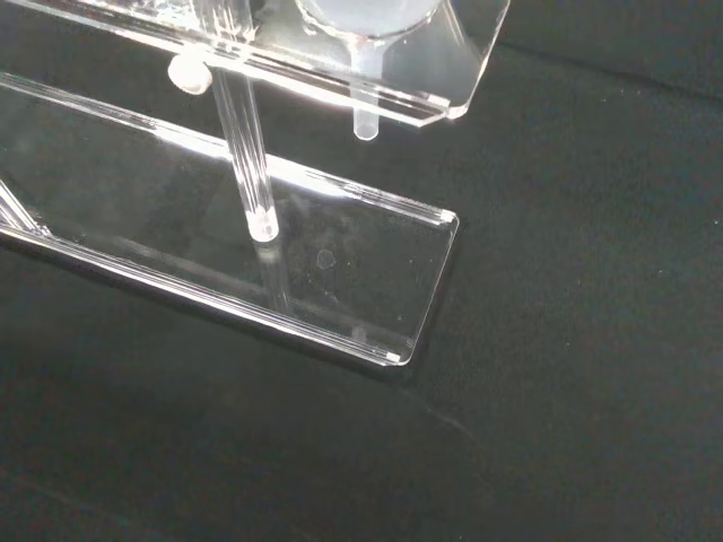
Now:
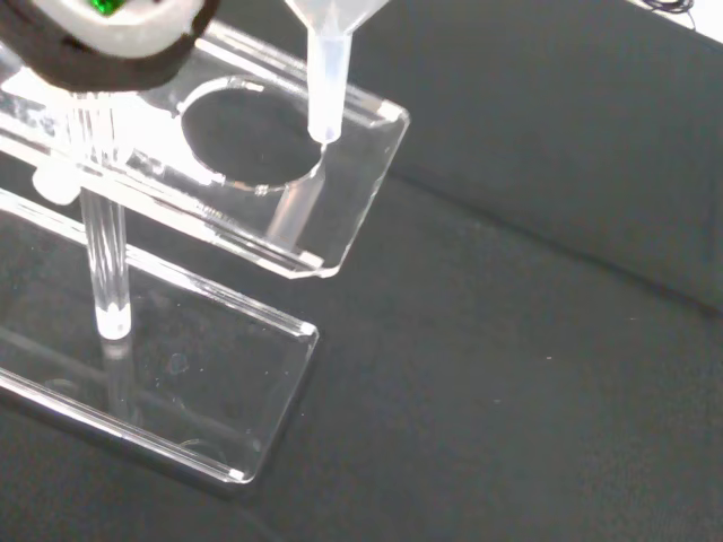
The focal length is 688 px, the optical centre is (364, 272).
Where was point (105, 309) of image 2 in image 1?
[253, 212]
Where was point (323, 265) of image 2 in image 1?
[451, 105]
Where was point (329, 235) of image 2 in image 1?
[454, 74]
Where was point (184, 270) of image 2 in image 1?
[321, 172]
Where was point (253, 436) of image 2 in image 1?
[405, 322]
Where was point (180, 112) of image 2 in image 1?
out of view
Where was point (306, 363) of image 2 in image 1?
[449, 249]
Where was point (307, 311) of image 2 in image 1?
[446, 199]
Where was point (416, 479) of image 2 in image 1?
[574, 354]
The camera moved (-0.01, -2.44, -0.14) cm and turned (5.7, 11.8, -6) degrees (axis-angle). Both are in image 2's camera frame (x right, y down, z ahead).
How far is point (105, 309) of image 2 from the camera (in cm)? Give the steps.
Same point in image 1: (253, 212)
Lens distortion: small
Corrected for the turn = (253, 212) rotated by (-5.7, -11.8, 6) degrees = (105, 260)
Parallax in y = 260 - 309 = -49 px
Pixels from centre = 260 - 272 = -12 px
Depth = (focal length * move down - pixels from centre * move ahead) / parallax = (688 * (-2.44) - (-12) * (-0.14)) / (-49) = (-1678.72 - 1.68) / (-49) = -1680.4 / (-49) = 34.3 cm
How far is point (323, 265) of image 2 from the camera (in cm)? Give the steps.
Same point in image 1: (451, 105)
Lens distortion: small
Corrected for the turn = (451, 105) rotated by (-5.7, -11.8, 6) degrees = (322, 179)
Parallax in y = 179 - 265 = -86 px
Pixels from centre = 179 - 272 = -93 px
Depth = (focal length * move down - pixels from centre * move ahead) / parallax = (688 * (-2.44) - (-93) * (-0.14)) / (-86) = (-1678.72 - 13.02) / (-86) = -1691.74 / (-86) = 19.7 cm
